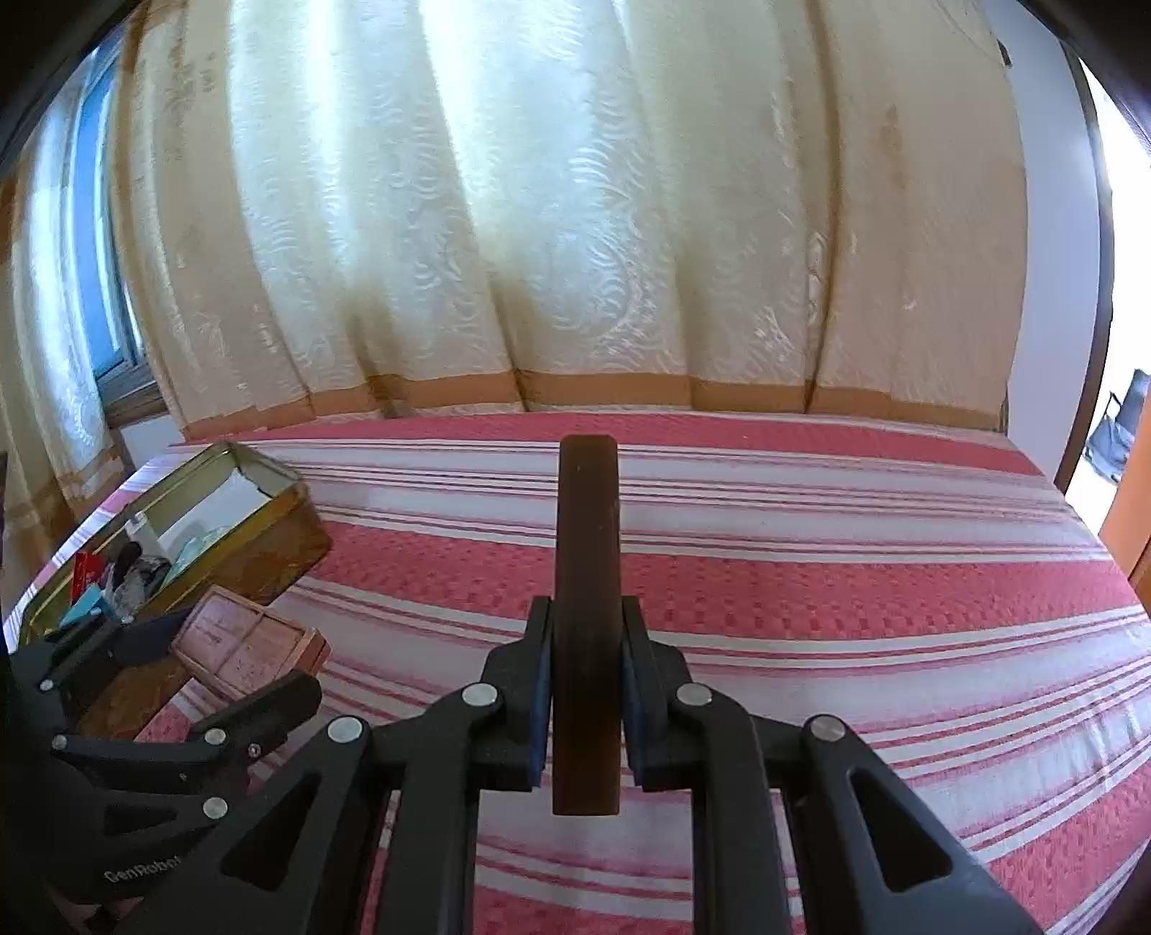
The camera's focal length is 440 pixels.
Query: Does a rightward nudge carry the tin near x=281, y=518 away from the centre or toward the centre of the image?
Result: toward the centre
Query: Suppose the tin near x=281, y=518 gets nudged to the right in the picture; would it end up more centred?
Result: yes
